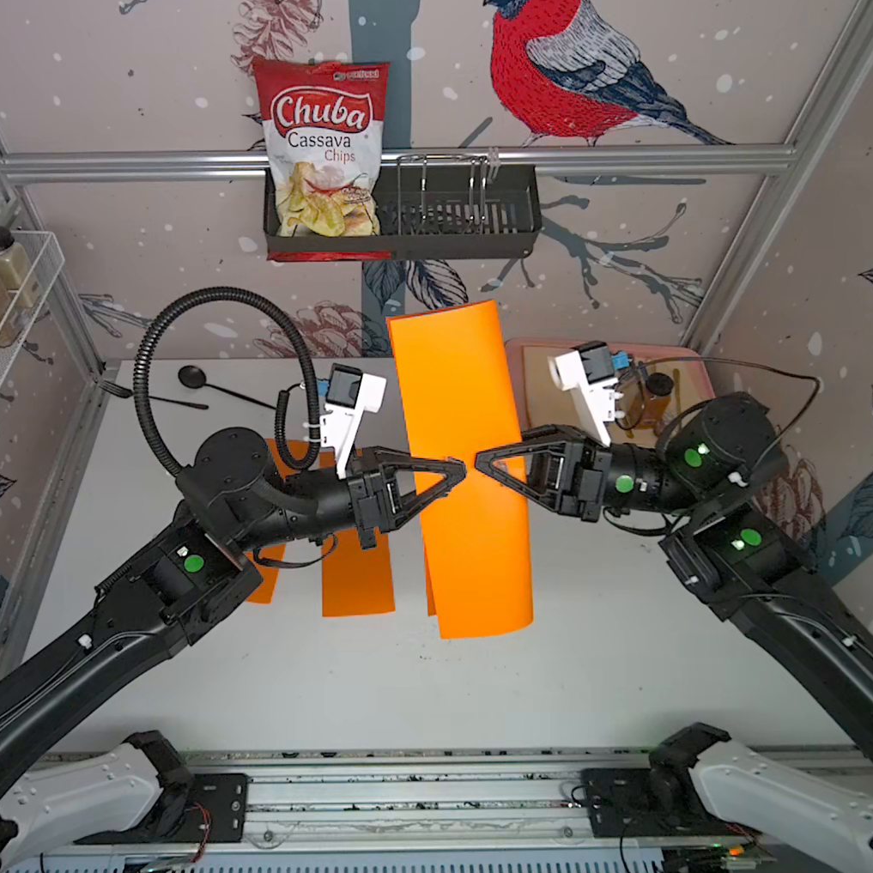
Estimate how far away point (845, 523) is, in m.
0.884
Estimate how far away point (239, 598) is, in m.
0.510
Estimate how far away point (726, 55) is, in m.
0.860
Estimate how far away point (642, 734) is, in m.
0.822
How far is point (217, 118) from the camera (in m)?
0.928
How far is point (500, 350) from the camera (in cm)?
52.3
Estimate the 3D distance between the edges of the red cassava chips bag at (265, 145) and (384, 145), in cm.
16.5
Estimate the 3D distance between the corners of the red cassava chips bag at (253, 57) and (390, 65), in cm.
18.5
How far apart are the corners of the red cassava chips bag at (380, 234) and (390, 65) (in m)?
0.219
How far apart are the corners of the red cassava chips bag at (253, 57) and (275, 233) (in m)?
0.231
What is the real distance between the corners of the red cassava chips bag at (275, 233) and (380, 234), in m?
0.151
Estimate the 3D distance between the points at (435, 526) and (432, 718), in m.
0.422
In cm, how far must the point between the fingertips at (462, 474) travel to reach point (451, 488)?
1.6
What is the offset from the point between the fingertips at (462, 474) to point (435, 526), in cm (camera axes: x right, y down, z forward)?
-2.2, 4.8, 1.1
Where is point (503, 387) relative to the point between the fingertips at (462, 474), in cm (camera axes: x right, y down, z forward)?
3.2, -7.6, -1.8
